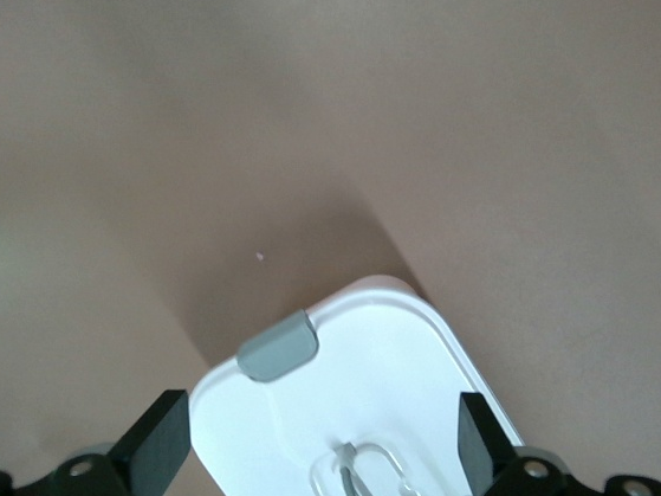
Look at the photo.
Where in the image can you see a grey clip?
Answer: x=279, y=346
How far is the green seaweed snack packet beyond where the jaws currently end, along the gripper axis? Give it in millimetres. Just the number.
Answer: Can't see any green seaweed snack packet
